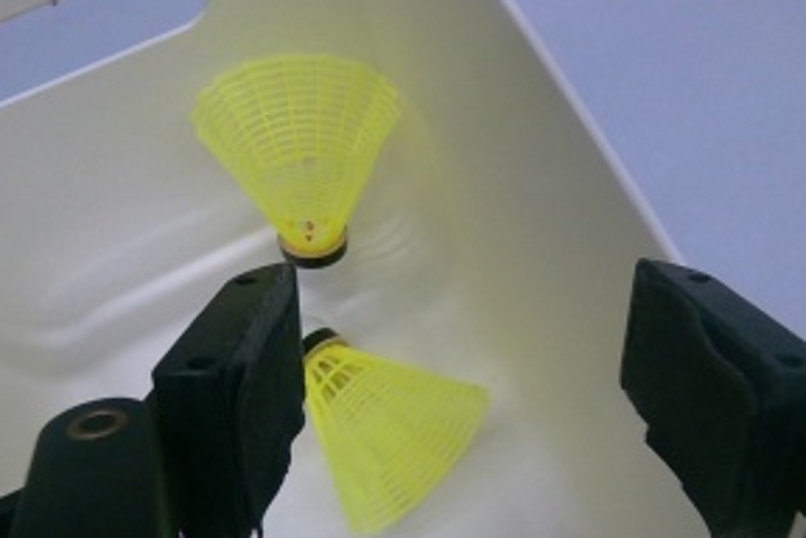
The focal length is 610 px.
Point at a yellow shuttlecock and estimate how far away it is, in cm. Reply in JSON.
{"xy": [298, 113], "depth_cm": 21.6}
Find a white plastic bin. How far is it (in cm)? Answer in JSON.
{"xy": [46, 225], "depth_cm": 22.5}
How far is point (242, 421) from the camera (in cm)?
7.8
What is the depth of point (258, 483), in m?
0.08
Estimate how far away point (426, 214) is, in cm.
25.3
